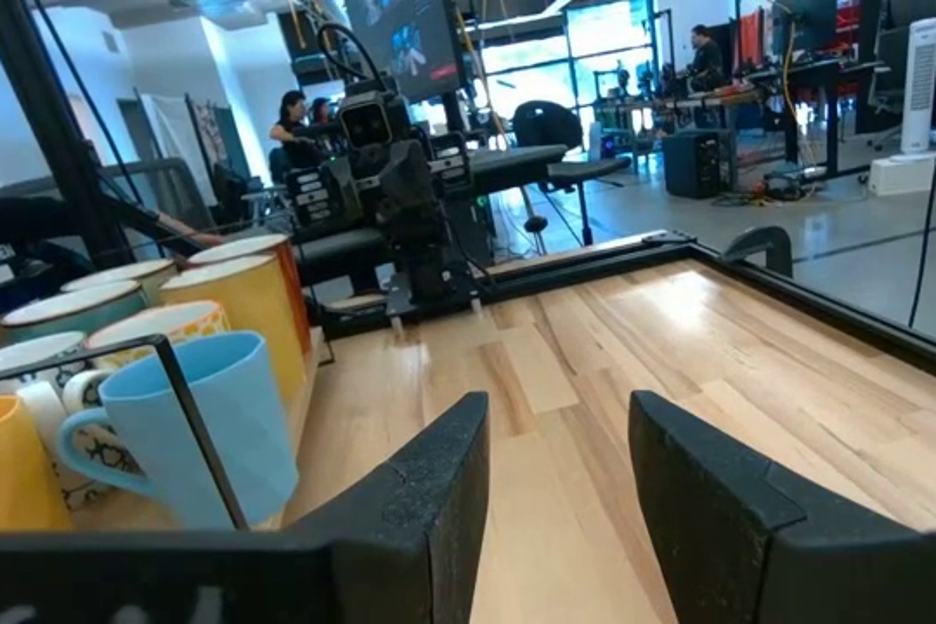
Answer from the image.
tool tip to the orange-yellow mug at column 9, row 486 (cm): 33.5
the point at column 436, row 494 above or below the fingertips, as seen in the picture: below
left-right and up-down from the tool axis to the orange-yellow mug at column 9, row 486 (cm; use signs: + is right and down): (-27.4, 12.9)
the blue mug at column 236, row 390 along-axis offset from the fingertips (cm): 16.7
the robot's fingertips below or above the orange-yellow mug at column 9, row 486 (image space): above
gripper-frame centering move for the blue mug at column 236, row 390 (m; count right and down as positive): (-0.159, 0.086)
